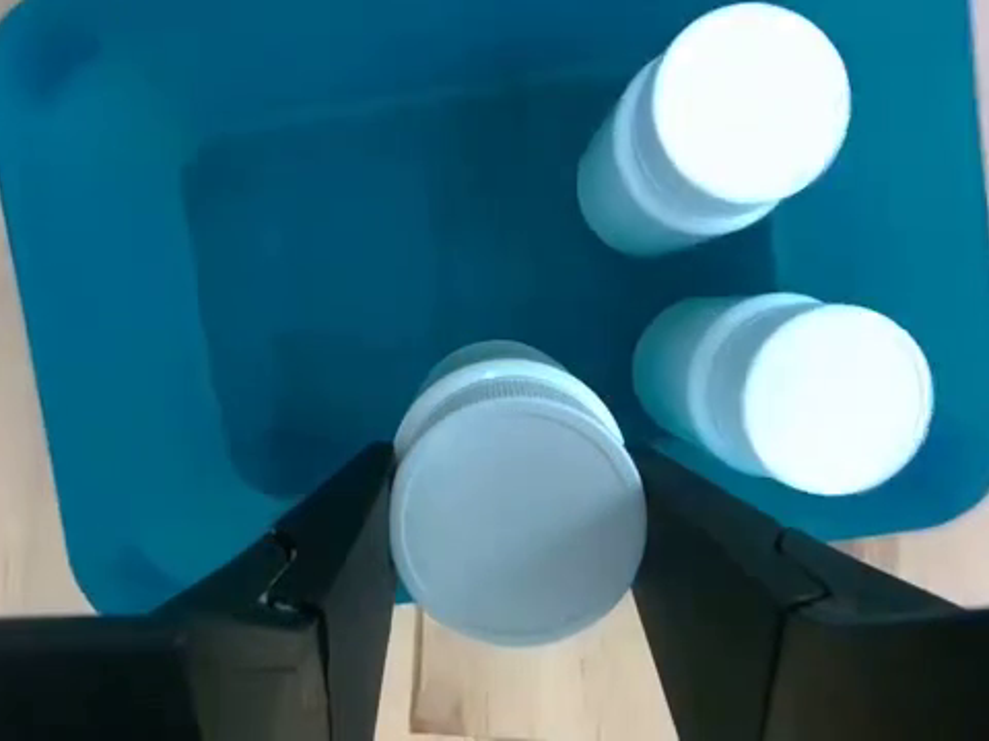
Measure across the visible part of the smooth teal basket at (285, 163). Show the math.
True size ≈ 18.4 cm
Opposite edges: (26, 311), (985, 215)
Size in the image = √((985 - 26)² + (311 - 215)²) = 964 px
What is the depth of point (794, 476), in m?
0.123
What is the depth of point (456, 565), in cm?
9.2
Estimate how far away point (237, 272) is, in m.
0.193
